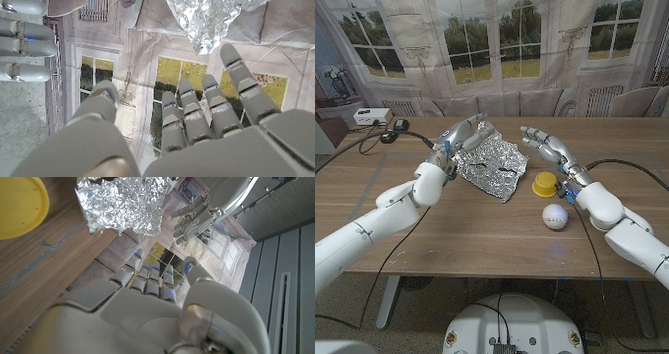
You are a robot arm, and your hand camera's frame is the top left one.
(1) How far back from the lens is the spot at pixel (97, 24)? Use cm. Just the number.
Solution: 69.8
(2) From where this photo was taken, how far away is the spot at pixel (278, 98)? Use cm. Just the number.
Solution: 39.1
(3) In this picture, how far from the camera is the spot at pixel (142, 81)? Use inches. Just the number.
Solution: 23.9
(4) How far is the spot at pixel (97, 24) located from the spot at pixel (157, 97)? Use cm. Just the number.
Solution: 33.3
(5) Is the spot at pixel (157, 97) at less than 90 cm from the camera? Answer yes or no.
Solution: Yes
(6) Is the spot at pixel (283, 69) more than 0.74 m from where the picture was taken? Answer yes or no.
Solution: No
